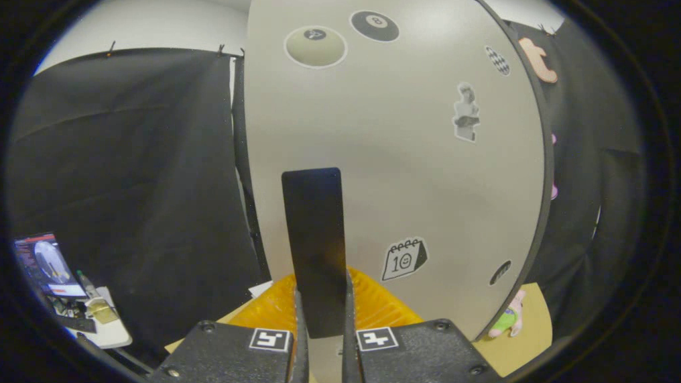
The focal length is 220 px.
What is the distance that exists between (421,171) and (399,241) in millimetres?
66

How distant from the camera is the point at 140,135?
17.25 inches

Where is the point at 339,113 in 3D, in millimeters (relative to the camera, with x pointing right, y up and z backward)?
(0, 65, -148)

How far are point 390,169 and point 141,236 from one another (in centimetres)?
75.8

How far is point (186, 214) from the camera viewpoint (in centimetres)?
58.1

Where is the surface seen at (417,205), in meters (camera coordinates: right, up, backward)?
(0.062, -0.013, -0.167)

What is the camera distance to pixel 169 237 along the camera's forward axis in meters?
0.532

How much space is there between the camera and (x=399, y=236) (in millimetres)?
167

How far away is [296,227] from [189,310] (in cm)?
85.7

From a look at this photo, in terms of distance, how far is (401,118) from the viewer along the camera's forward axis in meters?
0.155

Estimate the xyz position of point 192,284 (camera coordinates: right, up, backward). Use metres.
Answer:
(-0.524, -0.397, -0.570)

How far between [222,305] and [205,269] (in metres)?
0.199

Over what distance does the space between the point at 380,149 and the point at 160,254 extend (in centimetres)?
76.6

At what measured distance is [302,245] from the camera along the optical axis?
0.108 meters

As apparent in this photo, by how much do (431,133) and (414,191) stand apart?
0.188 ft

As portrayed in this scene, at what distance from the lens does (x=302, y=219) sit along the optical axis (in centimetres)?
10.7

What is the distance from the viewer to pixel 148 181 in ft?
1.574

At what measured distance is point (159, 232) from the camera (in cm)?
50.7
